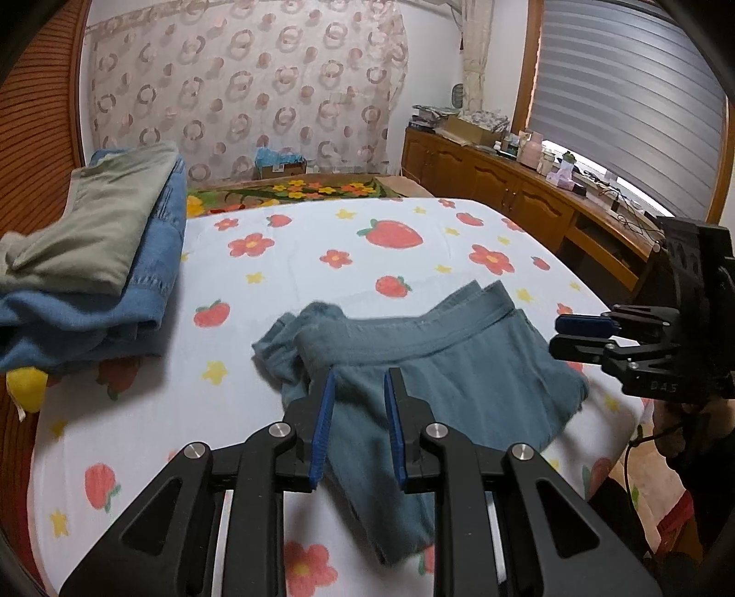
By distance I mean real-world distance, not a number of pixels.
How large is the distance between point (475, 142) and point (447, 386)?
5.885 ft

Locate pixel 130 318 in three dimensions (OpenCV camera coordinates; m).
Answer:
(-0.136, 0.005, 0.128)

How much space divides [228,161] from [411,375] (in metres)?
1.93

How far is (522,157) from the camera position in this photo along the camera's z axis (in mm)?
1336

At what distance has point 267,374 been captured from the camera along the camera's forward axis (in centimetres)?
18.1

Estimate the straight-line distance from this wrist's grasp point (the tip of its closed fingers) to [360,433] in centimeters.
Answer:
2.9

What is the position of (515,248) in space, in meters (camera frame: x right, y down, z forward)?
(0.226, -0.089, 0.365)

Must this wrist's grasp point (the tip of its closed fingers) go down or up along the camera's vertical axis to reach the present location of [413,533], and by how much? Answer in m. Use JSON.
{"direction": "down", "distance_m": 0.070}

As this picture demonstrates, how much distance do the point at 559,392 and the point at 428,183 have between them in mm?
1939

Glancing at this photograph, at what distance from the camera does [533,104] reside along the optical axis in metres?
1.25

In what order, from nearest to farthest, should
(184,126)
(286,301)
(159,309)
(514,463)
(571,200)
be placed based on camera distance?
(514,463) < (159,309) < (286,301) < (571,200) < (184,126)

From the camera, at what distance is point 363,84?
1485 mm

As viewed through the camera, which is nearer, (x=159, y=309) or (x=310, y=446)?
(x=310, y=446)

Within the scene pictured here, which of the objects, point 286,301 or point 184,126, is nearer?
point 286,301

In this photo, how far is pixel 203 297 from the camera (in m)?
0.23

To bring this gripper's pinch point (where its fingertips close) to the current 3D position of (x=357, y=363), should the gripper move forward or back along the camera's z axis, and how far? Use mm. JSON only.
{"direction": "forward", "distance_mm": 26}

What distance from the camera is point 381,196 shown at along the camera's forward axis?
45.71 inches

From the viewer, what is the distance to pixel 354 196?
111.5 cm

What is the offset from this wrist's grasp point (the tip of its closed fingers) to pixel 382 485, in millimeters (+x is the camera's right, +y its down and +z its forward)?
(11, 51, -11)

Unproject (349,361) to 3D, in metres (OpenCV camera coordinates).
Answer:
(-0.006, 0.028, 0.154)

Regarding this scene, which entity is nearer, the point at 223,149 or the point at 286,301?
the point at 286,301

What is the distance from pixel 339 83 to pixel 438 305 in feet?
6.31

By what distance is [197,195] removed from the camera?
3.293 feet

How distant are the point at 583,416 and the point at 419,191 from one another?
4.319 ft

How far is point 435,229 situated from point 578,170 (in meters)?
1.58

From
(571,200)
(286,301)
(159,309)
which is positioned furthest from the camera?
(571,200)

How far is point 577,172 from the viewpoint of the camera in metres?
1.15
